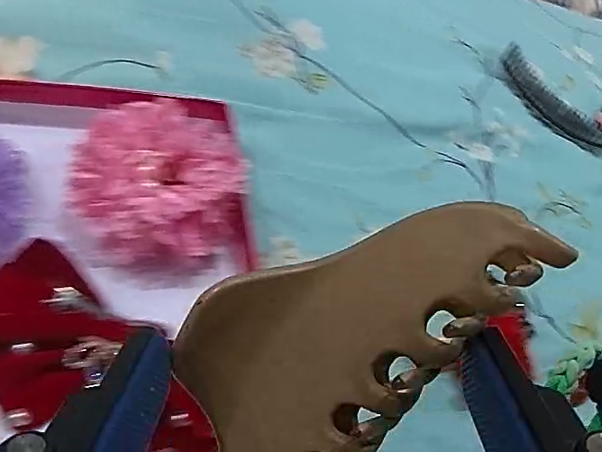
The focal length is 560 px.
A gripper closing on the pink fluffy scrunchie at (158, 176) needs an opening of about 8 centimeters.
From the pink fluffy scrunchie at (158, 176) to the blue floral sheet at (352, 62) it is 22 centimeters.
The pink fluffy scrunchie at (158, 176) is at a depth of 27 centimeters.
